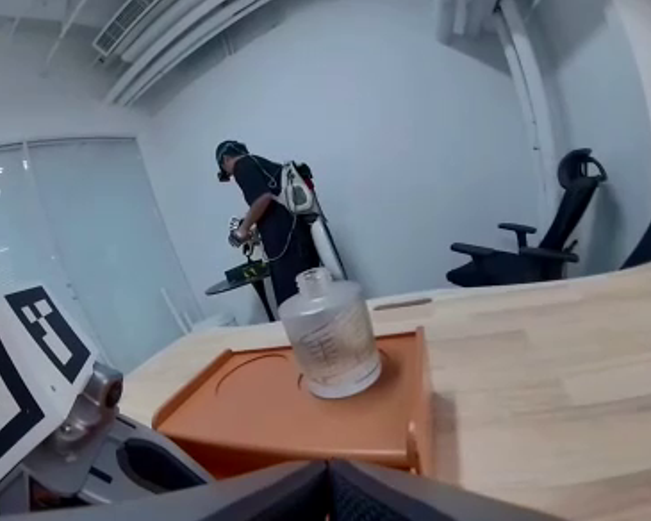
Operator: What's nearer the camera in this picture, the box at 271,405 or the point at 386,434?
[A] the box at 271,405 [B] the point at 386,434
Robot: [B]
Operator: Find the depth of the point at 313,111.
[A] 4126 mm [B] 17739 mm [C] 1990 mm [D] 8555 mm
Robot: [C]
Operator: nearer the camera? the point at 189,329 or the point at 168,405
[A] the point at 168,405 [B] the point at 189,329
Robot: [A]
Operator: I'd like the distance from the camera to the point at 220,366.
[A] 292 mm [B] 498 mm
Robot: [A]
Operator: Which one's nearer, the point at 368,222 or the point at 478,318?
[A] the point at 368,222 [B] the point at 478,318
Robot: [B]
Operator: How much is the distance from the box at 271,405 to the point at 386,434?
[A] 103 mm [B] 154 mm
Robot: [A]
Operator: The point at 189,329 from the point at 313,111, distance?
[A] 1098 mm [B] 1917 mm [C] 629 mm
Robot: [B]
